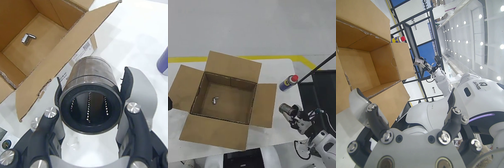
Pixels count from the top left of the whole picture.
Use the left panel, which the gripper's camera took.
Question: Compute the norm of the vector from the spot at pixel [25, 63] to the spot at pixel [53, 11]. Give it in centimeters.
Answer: Around 20.2 centimeters.

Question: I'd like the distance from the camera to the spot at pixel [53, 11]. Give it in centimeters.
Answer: Close to 42.0 centimeters.

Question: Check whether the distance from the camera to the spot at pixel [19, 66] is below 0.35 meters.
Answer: No

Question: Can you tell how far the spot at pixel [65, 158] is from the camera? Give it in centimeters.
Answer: 37.6 centimeters from the camera.

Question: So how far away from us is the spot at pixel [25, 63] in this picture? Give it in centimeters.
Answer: I'd say 47.7 centimeters.

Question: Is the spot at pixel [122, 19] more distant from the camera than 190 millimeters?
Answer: Yes

